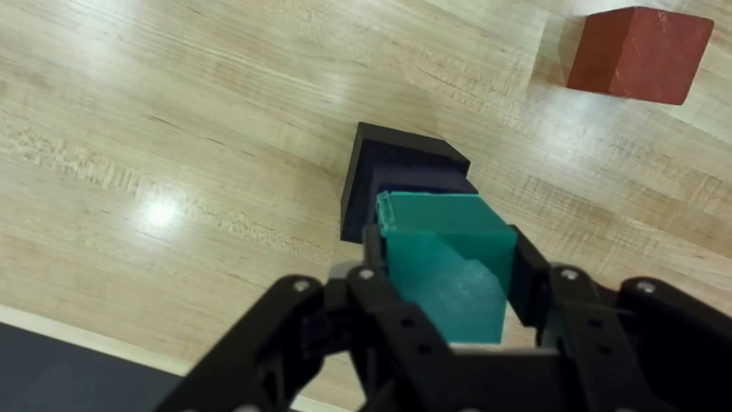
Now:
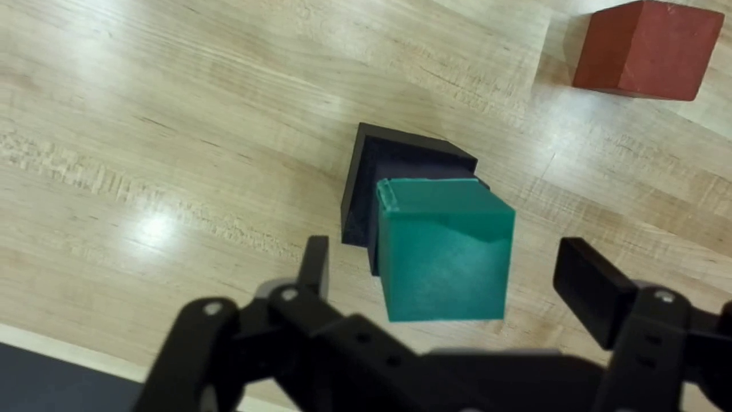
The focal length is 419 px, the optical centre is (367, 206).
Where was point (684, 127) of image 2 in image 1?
[676, 128]
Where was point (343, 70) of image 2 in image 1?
[344, 71]
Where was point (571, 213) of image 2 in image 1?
[564, 210]
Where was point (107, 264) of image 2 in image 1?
[118, 255]
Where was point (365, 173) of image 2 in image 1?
[363, 174]
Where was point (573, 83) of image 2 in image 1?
[567, 84]
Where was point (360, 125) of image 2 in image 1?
[359, 124]
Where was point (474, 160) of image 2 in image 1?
[468, 162]
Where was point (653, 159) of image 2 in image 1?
[645, 158]
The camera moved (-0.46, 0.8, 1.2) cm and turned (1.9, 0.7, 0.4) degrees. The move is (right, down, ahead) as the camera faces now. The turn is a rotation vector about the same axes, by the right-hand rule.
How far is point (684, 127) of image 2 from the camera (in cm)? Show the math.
In image 1: (676, 128)
Lens distortion: small
Without the rotation = (676, 128) rotated by (-1.9, -0.7, -0.4) degrees = (666, 141)
Shift in x = 666 - 684 = -18 px
Pixels from centre = 666 - 367 = 299 px
Depth = (focal length · move right - pixels from centre · move ahead) / shift = (419 · (-0.46) - 299 · 1.2) / (-18) = (-192.74 - 358.8) / (-18) = -551.54 / (-18) = 30.6 cm
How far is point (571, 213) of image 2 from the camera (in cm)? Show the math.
In image 1: (564, 210)
Lens distortion: small
Without the rotation = (564, 210) rotated by (-1.9, -0.7, -0.4) degrees = (558, 222)
Shift in x = 558 - 571 = -13 px
Pixels from centre = 558 - 367 = 191 px
Depth = (focal length · move right - pixels from centre · move ahead) / shift = (419 · (-0.46) - 191 · 1.2) / (-13) = (-192.74 - 229.2) / (-13) = -421.94 / (-13) = 32.5 cm
